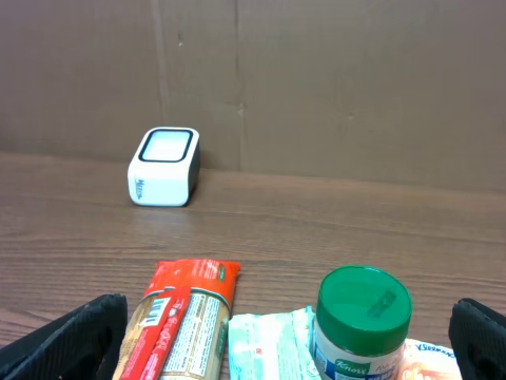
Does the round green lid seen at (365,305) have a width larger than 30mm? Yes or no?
yes
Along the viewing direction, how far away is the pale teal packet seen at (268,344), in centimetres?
27.2cm
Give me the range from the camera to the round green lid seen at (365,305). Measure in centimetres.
23.2cm
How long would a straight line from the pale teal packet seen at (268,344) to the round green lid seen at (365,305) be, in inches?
3.6in
